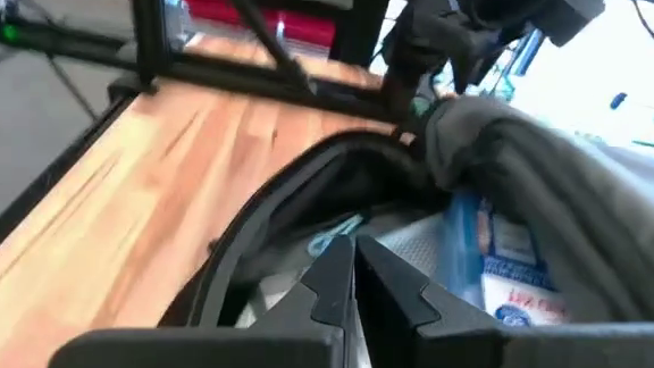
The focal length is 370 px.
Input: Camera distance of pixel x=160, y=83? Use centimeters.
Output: Somewhere near 51.8 centimeters.
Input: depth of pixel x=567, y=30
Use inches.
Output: About 12.5 inches.
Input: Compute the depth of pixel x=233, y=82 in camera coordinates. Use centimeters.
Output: I'd estimate 53.4 centimeters.
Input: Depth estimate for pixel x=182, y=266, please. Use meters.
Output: About 0.306 meters from the camera.
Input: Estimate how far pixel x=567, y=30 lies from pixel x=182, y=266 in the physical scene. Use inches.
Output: Looks like 15.2 inches.
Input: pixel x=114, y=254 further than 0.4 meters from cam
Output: nope
